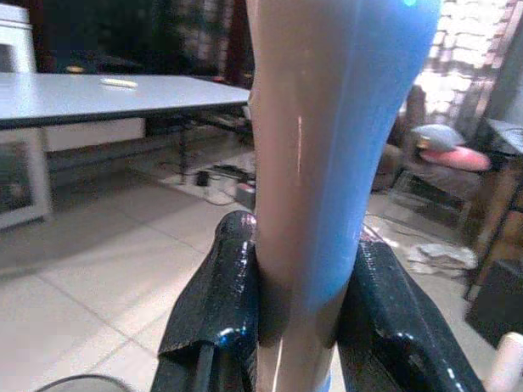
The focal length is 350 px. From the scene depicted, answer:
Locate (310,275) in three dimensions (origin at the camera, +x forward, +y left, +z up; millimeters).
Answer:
(63, -9, -15)

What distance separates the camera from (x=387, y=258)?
0.235 feet

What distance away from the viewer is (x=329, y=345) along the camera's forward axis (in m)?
0.08

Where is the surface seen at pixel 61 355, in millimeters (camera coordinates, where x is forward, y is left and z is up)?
(910, 531, -426)

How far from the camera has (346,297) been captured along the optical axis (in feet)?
0.24

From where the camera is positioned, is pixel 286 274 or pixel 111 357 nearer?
pixel 286 274

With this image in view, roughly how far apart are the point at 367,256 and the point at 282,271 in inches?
0.78

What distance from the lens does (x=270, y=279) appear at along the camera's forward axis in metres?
0.07

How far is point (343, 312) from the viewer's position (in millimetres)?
74

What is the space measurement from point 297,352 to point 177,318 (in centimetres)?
3.0

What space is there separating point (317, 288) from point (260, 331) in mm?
20

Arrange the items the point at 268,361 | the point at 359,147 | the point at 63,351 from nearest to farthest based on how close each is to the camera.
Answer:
the point at 359,147, the point at 268,361, the point at 63,351

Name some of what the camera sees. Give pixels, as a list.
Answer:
- broom handle (329, 166)

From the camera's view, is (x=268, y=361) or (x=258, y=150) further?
(x=268, y=361)

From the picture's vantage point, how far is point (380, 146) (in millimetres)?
58

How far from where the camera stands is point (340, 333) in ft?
0.25

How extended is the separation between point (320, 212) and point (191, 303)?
28mm

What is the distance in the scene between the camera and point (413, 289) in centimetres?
6.5
